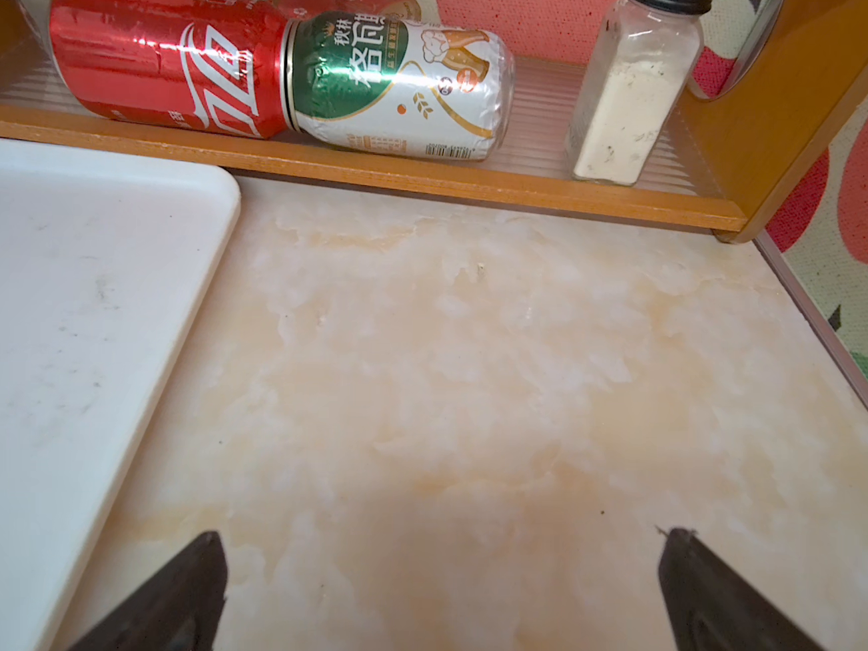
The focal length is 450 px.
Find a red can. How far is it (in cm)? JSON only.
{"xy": [171, 56], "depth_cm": 22.7}
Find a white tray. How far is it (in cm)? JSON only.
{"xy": [6, 270], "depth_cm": 20.1}
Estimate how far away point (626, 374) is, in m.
0.216
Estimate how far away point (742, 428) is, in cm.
20.6
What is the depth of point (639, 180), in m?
0.296
